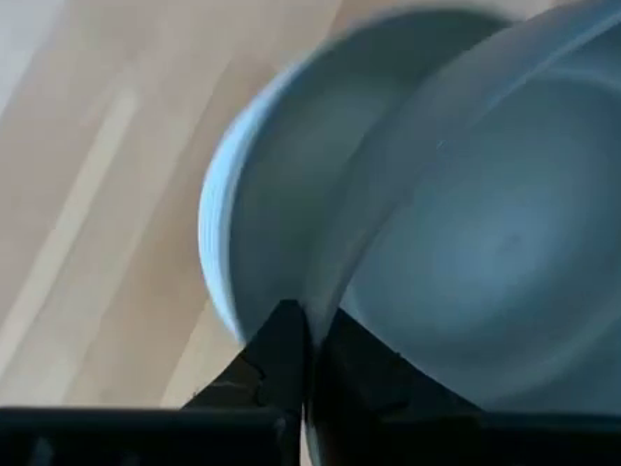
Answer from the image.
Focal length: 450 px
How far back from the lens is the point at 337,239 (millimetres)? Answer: 94
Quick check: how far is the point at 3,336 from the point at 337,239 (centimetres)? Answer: 21.3
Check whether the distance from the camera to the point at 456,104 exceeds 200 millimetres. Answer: No.
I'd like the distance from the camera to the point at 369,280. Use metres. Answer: 0.135
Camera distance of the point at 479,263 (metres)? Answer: 0.147
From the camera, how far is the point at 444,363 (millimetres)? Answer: 152
